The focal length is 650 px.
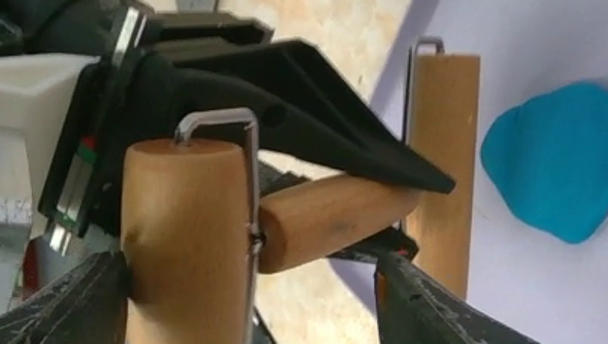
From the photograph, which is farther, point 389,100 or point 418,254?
point 389,100

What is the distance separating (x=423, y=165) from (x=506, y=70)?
123mm

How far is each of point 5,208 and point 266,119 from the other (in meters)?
0.086

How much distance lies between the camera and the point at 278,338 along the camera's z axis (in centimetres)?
49.5

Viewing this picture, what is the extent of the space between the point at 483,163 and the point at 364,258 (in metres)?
0.121

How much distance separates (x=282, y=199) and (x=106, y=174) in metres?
0.051

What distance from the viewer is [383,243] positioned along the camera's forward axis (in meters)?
0.236

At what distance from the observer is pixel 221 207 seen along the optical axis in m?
0.144

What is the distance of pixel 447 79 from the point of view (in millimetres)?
244

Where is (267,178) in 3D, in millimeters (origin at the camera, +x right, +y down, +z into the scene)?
(-14, 3, 249)

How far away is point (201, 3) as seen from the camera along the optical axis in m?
0.549

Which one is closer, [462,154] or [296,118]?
[296,118]

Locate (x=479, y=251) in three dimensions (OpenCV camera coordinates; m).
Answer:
(0.092, 0.042, 0.349)

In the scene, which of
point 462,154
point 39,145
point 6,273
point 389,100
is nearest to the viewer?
point 6,273

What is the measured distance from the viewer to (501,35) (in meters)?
0.332

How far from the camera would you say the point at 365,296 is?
412mm

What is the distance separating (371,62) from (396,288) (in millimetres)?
294

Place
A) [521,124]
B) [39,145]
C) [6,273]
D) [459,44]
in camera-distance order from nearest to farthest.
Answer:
1. [6,273]
2. [39,145]
3. [521,124]
4. [459,44]

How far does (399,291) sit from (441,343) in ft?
0.092

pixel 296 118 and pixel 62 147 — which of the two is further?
pixel 296 118

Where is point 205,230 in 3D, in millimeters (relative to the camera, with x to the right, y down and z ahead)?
(-22, 13, 143)

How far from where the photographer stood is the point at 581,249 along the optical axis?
0.306 m

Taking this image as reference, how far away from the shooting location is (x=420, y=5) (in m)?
0.364
